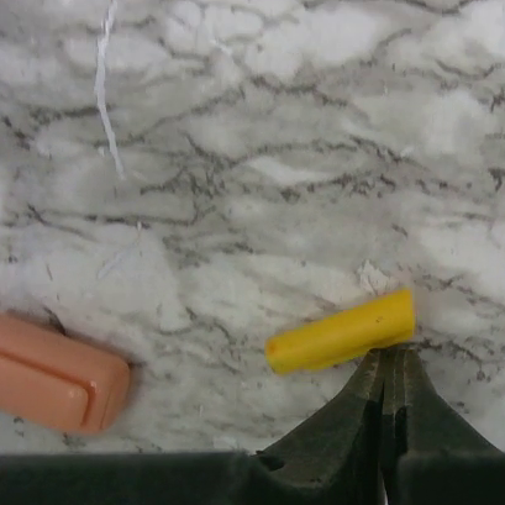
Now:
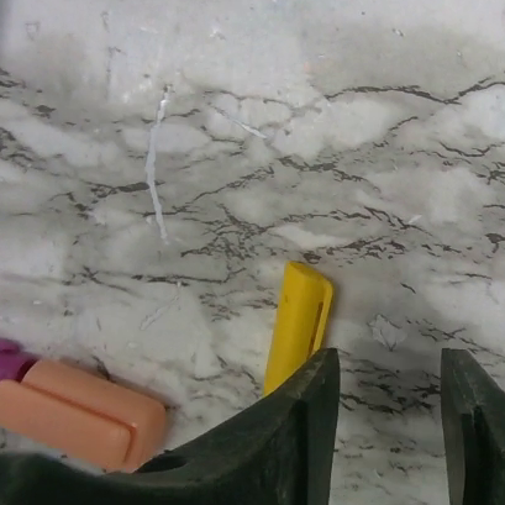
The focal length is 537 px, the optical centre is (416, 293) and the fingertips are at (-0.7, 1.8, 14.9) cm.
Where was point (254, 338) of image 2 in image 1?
[227, 288]
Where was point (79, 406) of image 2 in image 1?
[30, 364]
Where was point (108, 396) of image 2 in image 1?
[63, 353]
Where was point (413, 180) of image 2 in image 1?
[405, 106]
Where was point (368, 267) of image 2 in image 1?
[355, 206]
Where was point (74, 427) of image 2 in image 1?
[25, 388]
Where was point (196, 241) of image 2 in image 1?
[158, 176]
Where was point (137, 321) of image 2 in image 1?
[93, 268]
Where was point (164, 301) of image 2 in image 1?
[123, 246]
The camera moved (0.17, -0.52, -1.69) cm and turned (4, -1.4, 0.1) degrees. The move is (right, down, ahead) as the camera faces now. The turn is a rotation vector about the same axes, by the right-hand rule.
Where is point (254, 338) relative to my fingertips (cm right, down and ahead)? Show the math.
Match in image 1: (227, 288)
Lens distortion: small
With the camera's turn undone = (227, 288) rotated by (-4, 1.4, -0.1) degrees = (241, 326)
Disparity in x = 241 - 254 = -13 px
Pixels from centre = 241 - 416 = -175 px
Depth = (focal length * move right - pixels from centre * move ahead) / disparity = (537 * 0.17 - (-175) * (-1.69)) / (-13) = (91.29 - 295.75) / (-13) = -204.46 / (-13) = 15.7 cm
Right of the camera = (x - centre x) * depth / focal length = (254 - 416) * 15.7 / 537 = -4.7 cm
Down from the camera = (y - centre y) * depth / focal length = (338 - 293) * 15.7 / 537 = 1.3 cm
From the fingertips = (right, down, depth) - fingertips = (-4.7, 1.3, 15.7) - (-0.7, 1.8, 14.9) = (-4.0, -0.5, 0.8) cm
Between the fingers? maybe
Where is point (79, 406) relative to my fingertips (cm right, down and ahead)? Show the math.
Match in image 1: (30, 364)
Lens distortion: small
With the camera's turn undone = (30, 364) rotated by (-4, 1.4, -0.1) degrees = (45, 402)
Disparity in x = 45 - 79 = -34 px
Pixels from centre = 45 - 416 = -371 px
Depth = (focal length * move right - pixels from centre * move ahead) / disparity = (537 * 0.17 - (-371) * (-1.69)) / (-34) = (91.29 - 626.99) / (-34) = -535.7 / (-34) = 15.8 cm
Right of the camera = (x - centre x) * depth / focal length = (79 - 416) * 15.8 / 537 = -9.9 cm
Down from the camera = (y - centre y) * depth / focal length = (406 - 293) * 15.8 / 537 = 3.3 cm
From the fingertips = (right, down, depth) - fingertips = (-9.9, 3.3, 15.8) - (-0.7, 1.8, 14.9) = (-9.2, 1.5, 0.9) cm
Between the fingers? no
